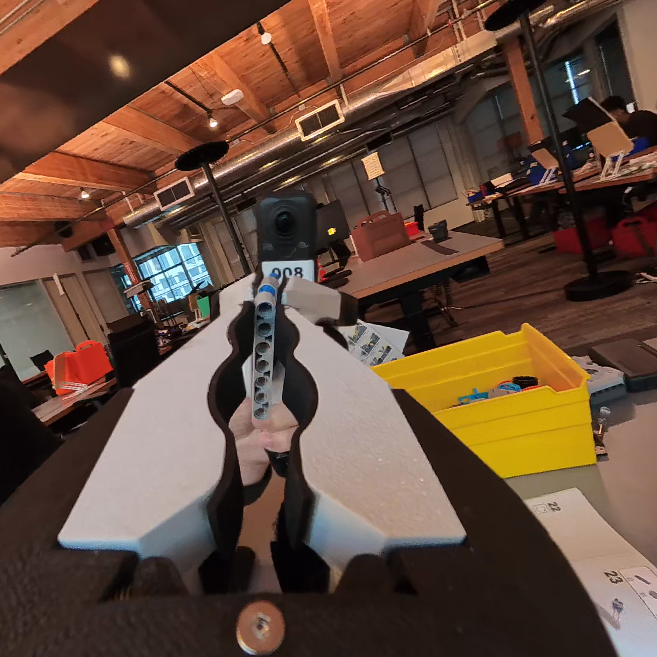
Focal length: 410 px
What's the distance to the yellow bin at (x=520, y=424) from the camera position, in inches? 18.2
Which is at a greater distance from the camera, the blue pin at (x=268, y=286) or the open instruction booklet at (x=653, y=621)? open instruction booklet
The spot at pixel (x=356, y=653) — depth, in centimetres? 4.8
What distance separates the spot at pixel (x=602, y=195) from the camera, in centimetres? 349.1
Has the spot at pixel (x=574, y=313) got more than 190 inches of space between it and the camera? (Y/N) N
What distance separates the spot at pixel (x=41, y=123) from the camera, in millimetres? 2840
